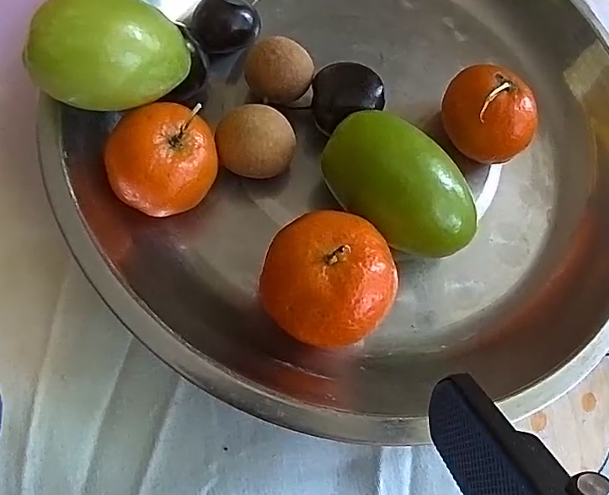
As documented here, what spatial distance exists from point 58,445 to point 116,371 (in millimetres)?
31

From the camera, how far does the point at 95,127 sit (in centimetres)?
16.2

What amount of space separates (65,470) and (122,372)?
1.45 inches

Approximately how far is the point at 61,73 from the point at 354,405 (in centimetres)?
12.3

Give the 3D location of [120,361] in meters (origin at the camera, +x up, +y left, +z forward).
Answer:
(-0.036, 0.057, 0.151)

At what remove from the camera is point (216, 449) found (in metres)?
0.146

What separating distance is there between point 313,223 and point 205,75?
0.079 m

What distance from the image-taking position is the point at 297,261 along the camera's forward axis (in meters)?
0.143

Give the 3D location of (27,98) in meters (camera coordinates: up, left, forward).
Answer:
(0.060, 0.109, 0.178)

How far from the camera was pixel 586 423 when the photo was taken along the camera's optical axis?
16.4 cm

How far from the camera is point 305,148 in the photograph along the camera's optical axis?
0.187 metres

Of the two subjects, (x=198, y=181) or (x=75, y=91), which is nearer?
(x=75, y=91)

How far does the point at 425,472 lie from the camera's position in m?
0.152

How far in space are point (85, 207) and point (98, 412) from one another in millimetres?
63

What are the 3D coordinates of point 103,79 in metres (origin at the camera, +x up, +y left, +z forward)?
(0.048, 0.056, 0.133)

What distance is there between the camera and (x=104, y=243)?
0.449 ft

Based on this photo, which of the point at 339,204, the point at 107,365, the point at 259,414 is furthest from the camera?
the point at 339,204

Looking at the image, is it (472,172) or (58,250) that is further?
(472,172)

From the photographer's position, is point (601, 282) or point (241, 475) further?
point (601, 282)

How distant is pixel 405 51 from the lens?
21.2cm

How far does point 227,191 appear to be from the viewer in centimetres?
17.8

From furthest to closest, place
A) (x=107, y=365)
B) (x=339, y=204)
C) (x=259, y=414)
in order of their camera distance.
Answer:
1. (x=339, y=204)
2. (x=107, y=365)
3. (x=259, y=414)
